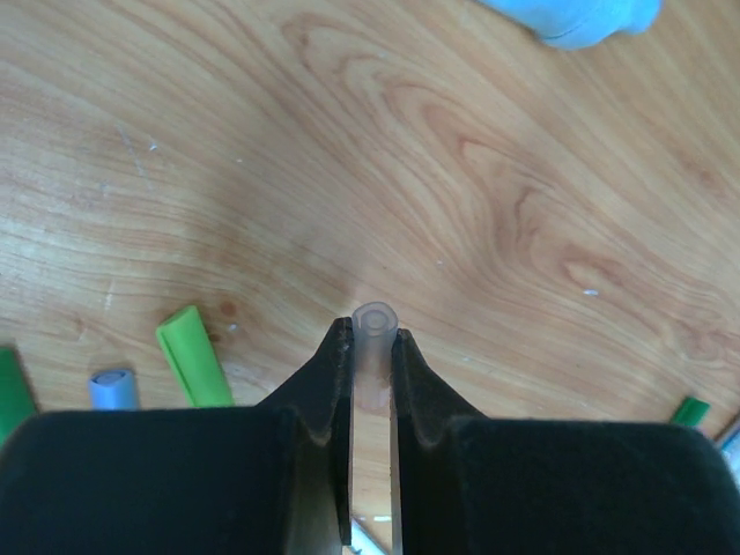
Question: Please identify which of point x=360, y=44 and point x=561, y=141 is nearest the camera. Tell me briefly.
Answer: Looking at point x=360, y=44 and point x=561, y=141, the camera sits closer to point x=360, y=44.

Question: Please identify which of point x=95, y=51 and point x=546, y=171 is nearest the camera. Tell me briefly.
Answer: Looking at point x=95, y=51 and point x=546, y=171, the camera sits closer to point x=95, y=51.

Question: Please identify which of point x=431, y=35 and point x=705, y=448 is nearest the camera. Tell me briefly.
Answer: Looking at point x=431, y=35 and point x=705, y=448, the camera sits closer to point x=705, y=448.

Question: I'd like the distance from the camera to point x=128, y=32. In mm, please. Tell me briefly.
Answer: Measured from the camera, point x=128, y=32 is 126 millimetres away.

Question: Estimate how far point x=561, y=141 lies from point x=546, y=171 in the physical scene. In mm, please. Tell me briefly.
Answer: The distance separating point x=546, y=171 and point x=561, y=141 is roughly 15 millimetres.

Question: How far do you reckon point x=705, y=448 is from point x=360, y=44 in mm? Tell me briefly.
Answer: Point x=705, y=448 and point x=360, y=44 sit about 156 millimetres from each other.

